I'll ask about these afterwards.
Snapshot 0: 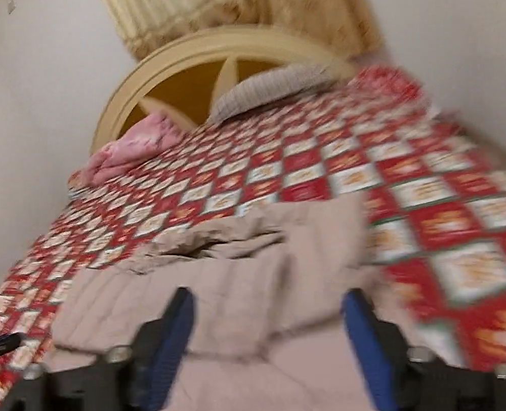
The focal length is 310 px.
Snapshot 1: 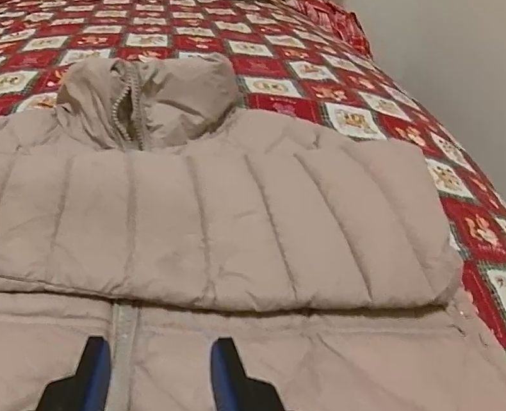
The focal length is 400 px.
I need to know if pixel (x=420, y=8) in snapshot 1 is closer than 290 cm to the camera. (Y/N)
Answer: Y
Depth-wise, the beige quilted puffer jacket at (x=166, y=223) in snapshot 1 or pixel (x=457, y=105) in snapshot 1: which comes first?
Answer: Between the beige quilted puffer jacket at (x=166, y=223) in snapshot 1 and pixel (x=457, y=105) in snapshot 1, the one closer to the camera is the beige quilted puffer jacket at (x=166, y=223) in snapshot 1.
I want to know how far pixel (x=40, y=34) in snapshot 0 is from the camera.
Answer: The z-distance from the camera to pixel (x=40, y=34) in snapshot 0 is 151.2 cm.
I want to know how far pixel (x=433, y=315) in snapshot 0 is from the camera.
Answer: In camera coordinates, pixel (x=433, y=315) in snapshot 0 has a depth of 24.2 cm.
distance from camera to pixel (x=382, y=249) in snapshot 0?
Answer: Pixel (x=382, y=249) in snapshot 0 is at a depth of 35.3 cm.
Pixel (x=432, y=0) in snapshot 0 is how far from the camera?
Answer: The distance from the camera to pixel (x=432, y=0) in snapshot 0 is 125.9 cm.
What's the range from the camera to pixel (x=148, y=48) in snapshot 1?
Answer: As far as I can tell, pixel (x=148, y=48) in snapshot 1 is 60.2 cm from the camera.
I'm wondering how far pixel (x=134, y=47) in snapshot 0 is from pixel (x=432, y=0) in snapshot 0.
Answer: A string stretched from pixel (x=432, y=0) in snapshot 0 to pixel (x=134, y=47) in snapshot 0 would measure 171.9 cm.
